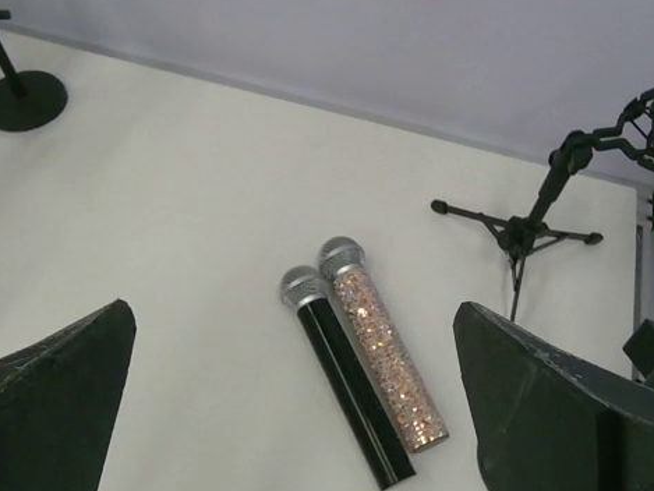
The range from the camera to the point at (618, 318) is 589 mm.
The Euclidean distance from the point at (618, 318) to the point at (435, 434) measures 257 mm.
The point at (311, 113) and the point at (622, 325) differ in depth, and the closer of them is the point at (622, 325).
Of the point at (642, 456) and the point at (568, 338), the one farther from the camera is the point at (568, 338).
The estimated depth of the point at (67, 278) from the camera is 597 mm.
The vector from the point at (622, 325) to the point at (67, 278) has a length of 604 mm.
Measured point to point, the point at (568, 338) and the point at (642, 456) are 550 mm apart.
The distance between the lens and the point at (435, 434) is 481 mm.
